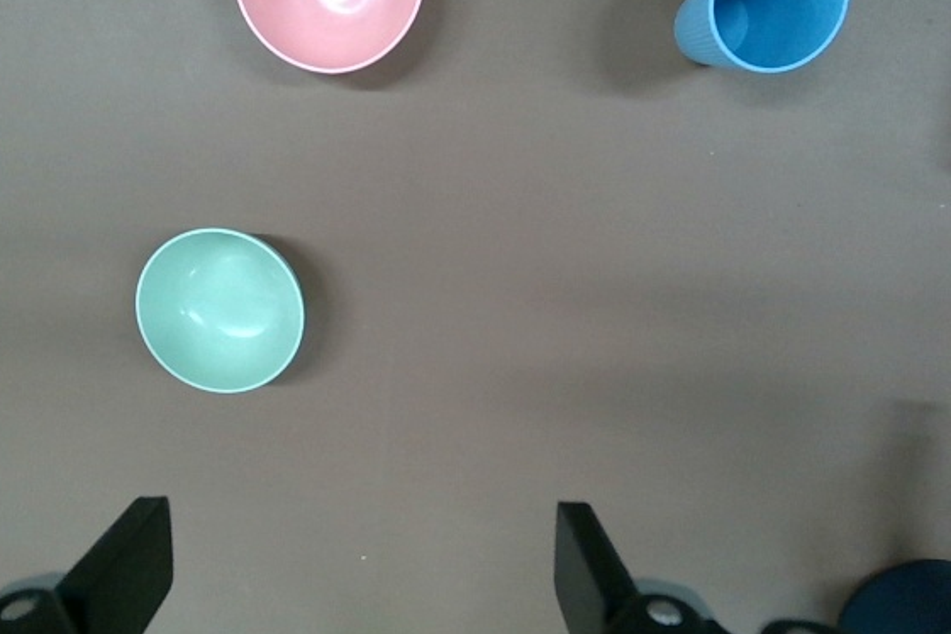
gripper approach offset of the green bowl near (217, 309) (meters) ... 0.41
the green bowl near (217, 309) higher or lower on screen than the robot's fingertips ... higher
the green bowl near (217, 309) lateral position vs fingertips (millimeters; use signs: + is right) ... -154
